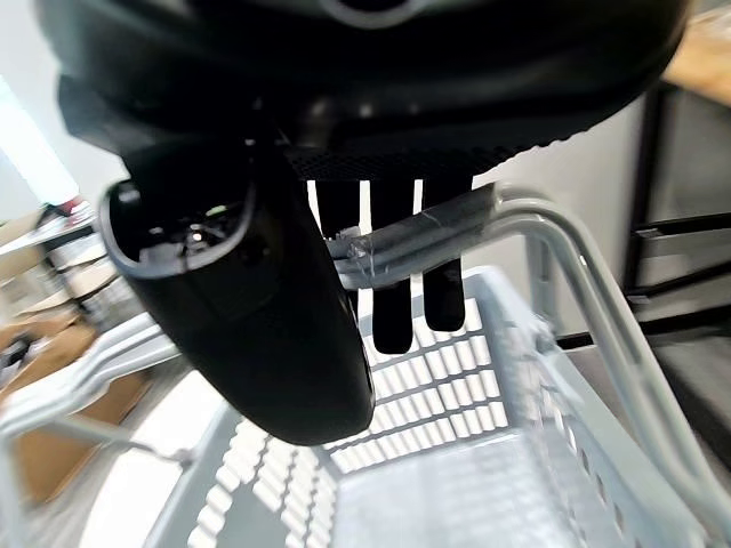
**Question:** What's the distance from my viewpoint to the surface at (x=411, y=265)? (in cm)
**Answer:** 9.2 cm from the camera.

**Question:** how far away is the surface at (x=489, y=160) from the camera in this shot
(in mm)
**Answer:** Maybe 68 mm.

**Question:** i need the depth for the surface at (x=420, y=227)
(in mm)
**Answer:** I'd estimate 90 mm.

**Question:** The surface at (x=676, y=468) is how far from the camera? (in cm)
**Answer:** Maybe 10.1 cm.

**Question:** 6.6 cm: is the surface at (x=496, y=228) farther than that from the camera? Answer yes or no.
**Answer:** yes

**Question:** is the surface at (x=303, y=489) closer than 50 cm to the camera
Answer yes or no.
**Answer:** yes

